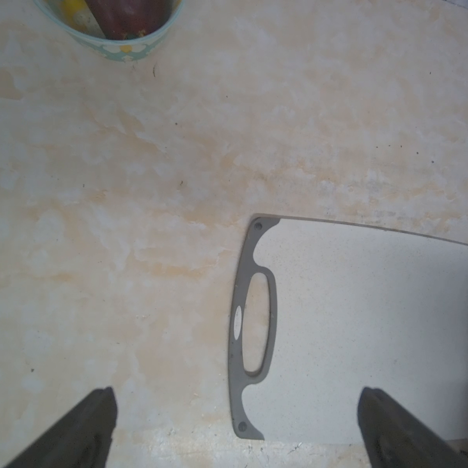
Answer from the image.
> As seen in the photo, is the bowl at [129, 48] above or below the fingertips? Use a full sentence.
In the photo, the bowl at [129, 48] is above the fingertips.
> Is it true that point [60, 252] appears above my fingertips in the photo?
Yes.
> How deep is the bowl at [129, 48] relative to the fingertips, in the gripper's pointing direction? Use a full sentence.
Moving straight along its axis, the tool tip reaches the level of the bowl at [129, 48] after 7.3 inches.
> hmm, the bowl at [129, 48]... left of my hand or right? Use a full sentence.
With respect to the fingers, the bowl at [129, 48] is located on the left.
